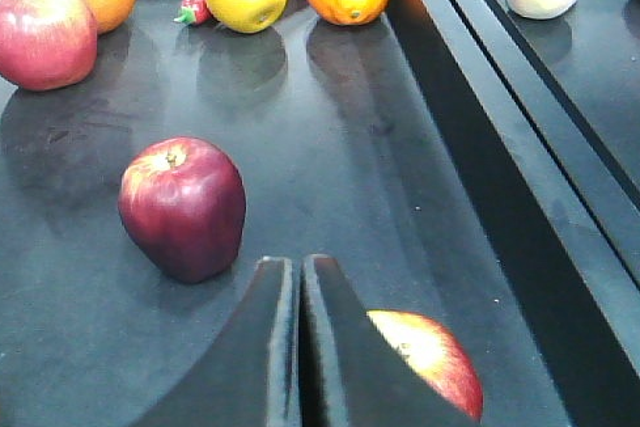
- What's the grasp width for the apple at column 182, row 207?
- That'd be about 8.7 cm.
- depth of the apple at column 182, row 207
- Roughly 35.7 cm from the viewpoint.
